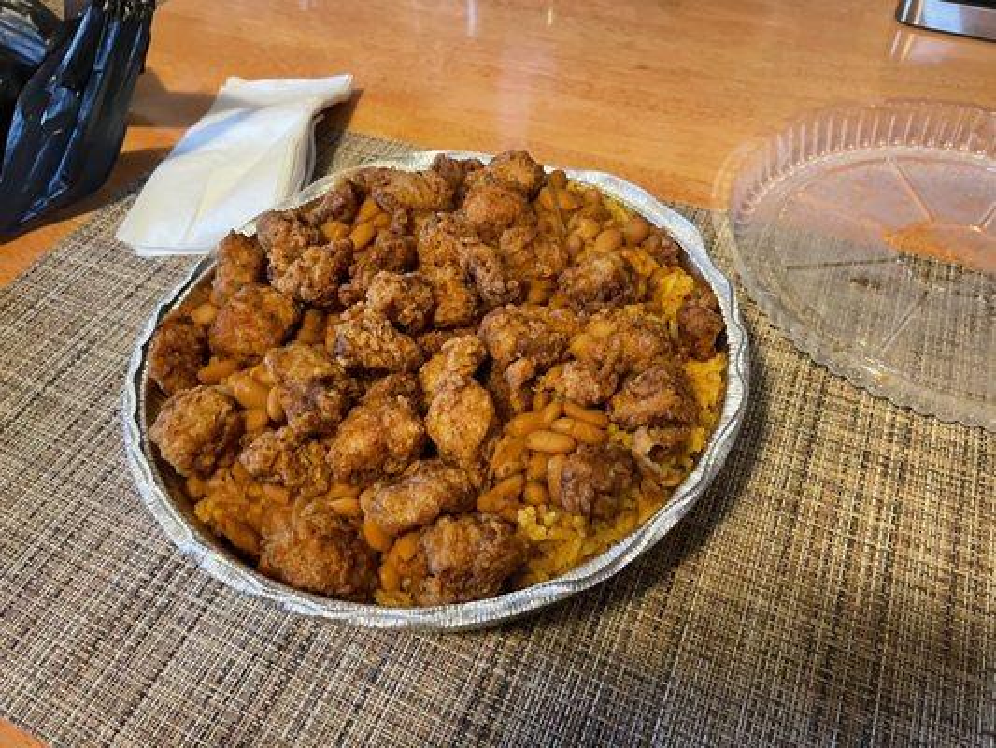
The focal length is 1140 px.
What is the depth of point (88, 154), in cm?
56.9
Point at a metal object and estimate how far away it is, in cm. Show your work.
Position in the image: (469, 612)
Opposite edges: (150, 505), (744, 382)
Size in pixels = √((744 − 150)² + (505 − 382)²) = 607 px
True size ≈ 20.4 cm
Distance from the camera = focal length × true size / size in pixels = 1140 × 20.4 / 607 = 38.3 cm
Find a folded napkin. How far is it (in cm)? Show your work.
Position in the image: (230, 165)
Opposite edges: (135, 249), (350, 75)
Size in pixels = √((350 − 135)² + (249 − 75)²) = 277 px
True size ≈ 14.1 cm
Distance from the camera = focal length × true size / size in pixels = 1140 × 14.1 / 277 = 58.0 cm
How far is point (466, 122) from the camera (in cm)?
62.7
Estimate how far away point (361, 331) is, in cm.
40.3
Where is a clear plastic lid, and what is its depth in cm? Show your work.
Position in the image: (881, 249)
Opposite edges: (817, 115), (959, 421)
Size in pixels = √((959 − 817)² + (421 − 115)²) = 337 px
True size ≈ 15.5 cm
Distance from the camera = focal length × true size / size in pixels = 1140 × 15.5 / 337 = 52.4 cm
